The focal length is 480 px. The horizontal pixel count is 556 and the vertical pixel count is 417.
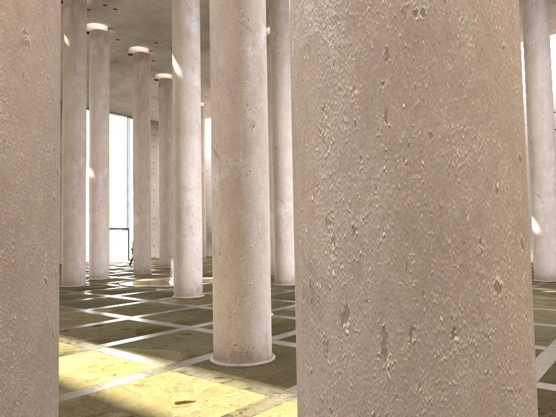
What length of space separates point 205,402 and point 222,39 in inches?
178

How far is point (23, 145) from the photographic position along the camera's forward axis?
6.85 feet

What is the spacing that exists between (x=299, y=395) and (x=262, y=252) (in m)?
4.77

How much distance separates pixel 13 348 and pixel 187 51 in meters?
12.6

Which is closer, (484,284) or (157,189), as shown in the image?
(484,284)

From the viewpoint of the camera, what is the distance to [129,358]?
21.8 ft

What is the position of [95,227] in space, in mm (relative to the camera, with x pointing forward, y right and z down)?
(19467, -7365, 779)

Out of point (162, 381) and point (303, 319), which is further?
point (162, 381)

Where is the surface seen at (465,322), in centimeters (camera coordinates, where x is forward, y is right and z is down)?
(133, 52, 32)

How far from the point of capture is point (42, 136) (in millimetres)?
2189

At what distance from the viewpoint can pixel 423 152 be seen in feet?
4.44

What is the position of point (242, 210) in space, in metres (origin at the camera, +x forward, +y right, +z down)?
(6.29, -0.46, 0.03)

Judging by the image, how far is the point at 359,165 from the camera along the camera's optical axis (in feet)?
4.63

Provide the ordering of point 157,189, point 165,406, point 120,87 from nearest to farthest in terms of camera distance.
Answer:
point 165,406
point 120,87
point 157,189

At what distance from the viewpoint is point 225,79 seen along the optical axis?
6.42 metres

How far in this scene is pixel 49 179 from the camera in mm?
2232

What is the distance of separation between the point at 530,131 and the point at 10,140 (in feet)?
56.0

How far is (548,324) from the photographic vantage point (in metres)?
8.50

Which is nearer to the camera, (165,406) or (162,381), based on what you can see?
(165,406)

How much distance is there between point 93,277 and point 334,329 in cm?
1962

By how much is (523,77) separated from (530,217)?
699 centimetres

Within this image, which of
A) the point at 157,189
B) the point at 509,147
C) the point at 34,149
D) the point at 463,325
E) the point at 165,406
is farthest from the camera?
the point at 157,189

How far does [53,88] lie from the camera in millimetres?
2295
